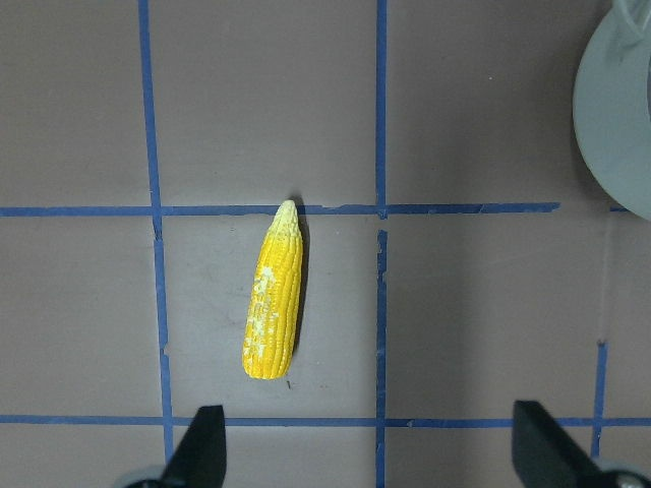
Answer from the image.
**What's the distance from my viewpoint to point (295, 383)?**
The depth is 52.5cm.

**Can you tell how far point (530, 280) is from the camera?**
That's 50.0cm.

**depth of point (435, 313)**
50.8cm, roughly.

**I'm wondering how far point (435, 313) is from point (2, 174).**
The distance is about 48.5cm.

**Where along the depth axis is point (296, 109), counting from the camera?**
48.3cm.

